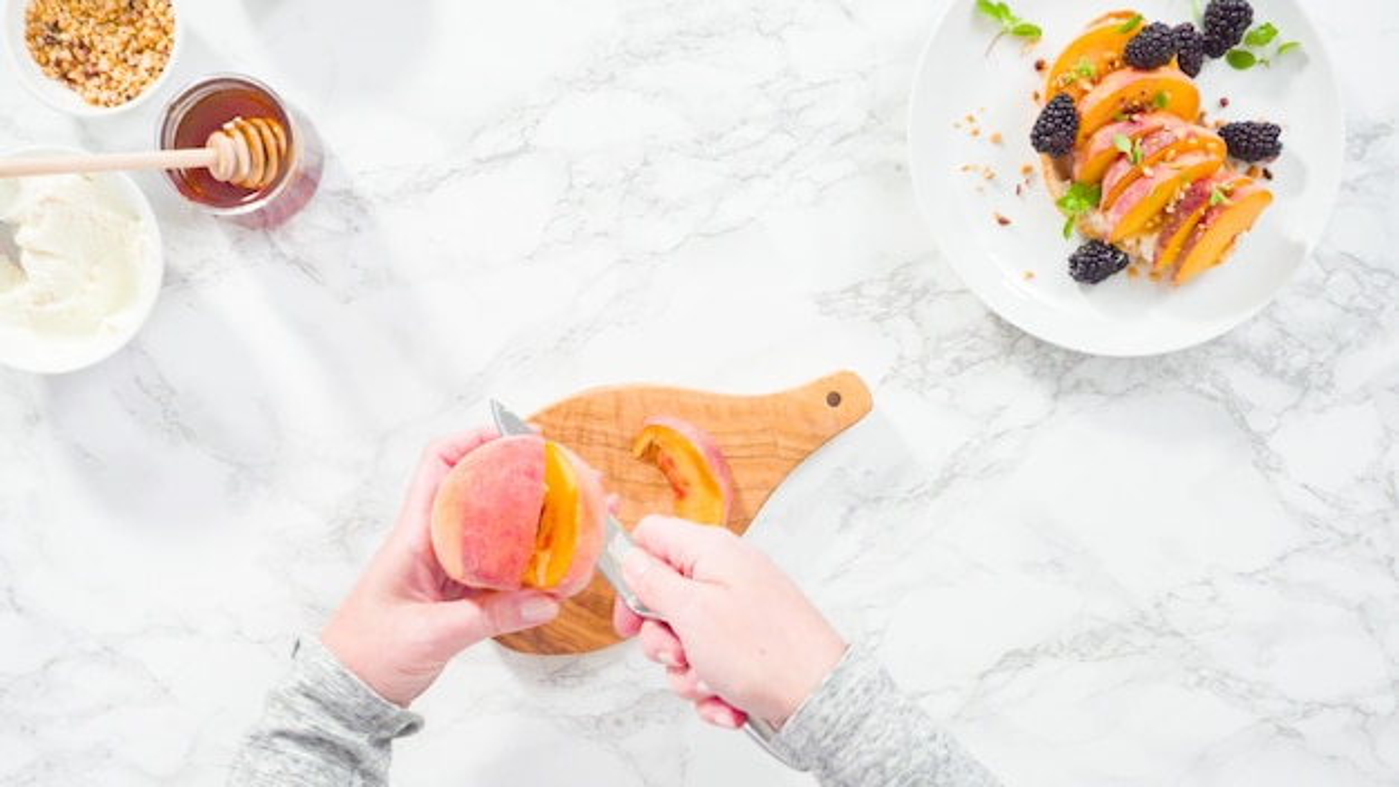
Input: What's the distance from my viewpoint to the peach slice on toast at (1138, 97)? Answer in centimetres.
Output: 100.2 cm
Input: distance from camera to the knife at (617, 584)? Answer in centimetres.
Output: 92.3 cm
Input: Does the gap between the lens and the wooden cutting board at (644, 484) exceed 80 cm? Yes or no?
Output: Yes
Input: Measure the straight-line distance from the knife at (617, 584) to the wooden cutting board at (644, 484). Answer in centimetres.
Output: 10.6 cm
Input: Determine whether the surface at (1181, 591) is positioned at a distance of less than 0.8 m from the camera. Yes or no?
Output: No
